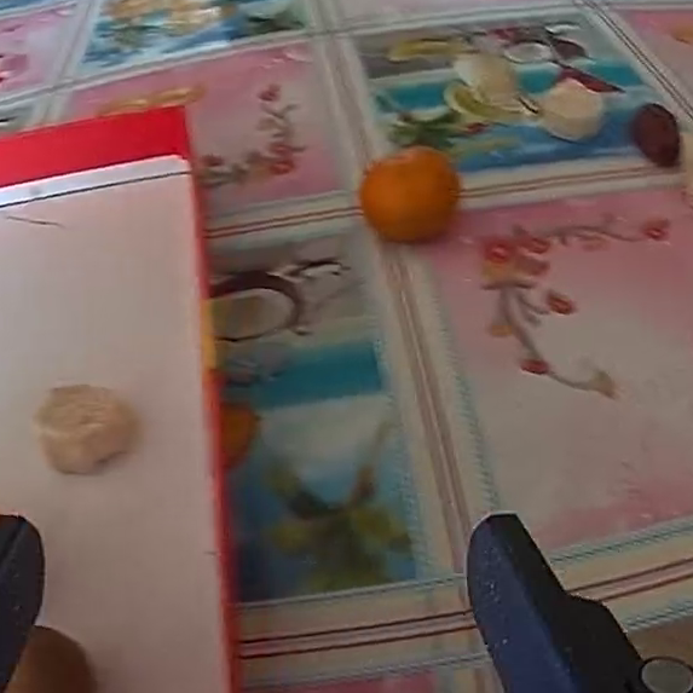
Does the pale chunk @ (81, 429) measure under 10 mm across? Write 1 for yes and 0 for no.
0
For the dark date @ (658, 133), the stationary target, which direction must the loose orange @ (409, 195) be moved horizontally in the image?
right
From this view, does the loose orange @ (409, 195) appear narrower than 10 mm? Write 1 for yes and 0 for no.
0
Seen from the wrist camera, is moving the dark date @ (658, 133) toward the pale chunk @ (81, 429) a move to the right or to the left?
left
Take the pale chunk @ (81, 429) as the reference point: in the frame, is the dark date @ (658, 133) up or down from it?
up
